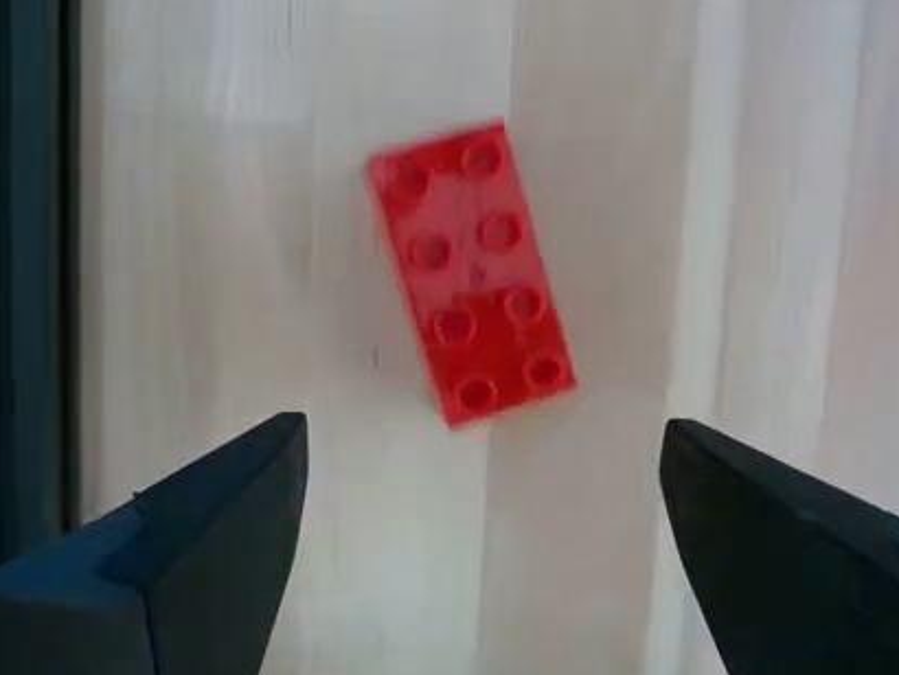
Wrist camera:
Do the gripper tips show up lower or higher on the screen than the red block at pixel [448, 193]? lower
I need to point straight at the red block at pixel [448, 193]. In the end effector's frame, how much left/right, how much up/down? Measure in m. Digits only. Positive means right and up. [-0.005, 0.029]
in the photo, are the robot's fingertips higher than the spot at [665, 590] yes
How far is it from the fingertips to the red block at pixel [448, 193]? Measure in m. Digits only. 0.067
